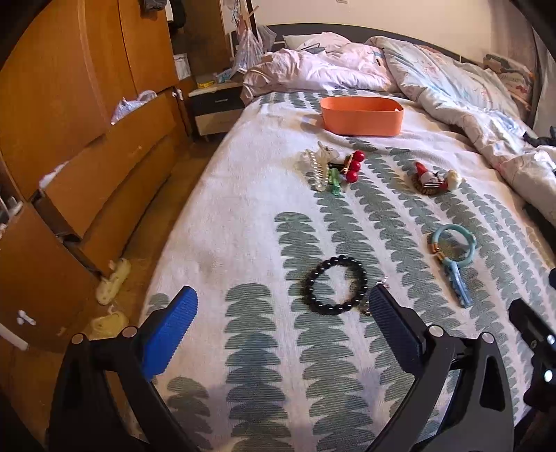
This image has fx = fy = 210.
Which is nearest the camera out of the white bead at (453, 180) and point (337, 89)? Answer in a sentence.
Pretty sure it's the white bead at (453, 180).
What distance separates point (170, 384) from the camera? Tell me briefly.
134 millimeters, roughly.
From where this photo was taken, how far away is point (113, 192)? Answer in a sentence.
The depth is 648 millimeters.
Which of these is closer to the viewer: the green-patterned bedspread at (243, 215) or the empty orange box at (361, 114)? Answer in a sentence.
The nearer one is the green-patterned bedspread.
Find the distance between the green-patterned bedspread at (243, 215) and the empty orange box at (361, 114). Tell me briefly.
Just about 338 millimeters.
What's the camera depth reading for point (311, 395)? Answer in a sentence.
It's roughly 129 millimeters from the lens.
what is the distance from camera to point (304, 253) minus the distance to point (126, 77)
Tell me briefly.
Something like -467 millimeters.
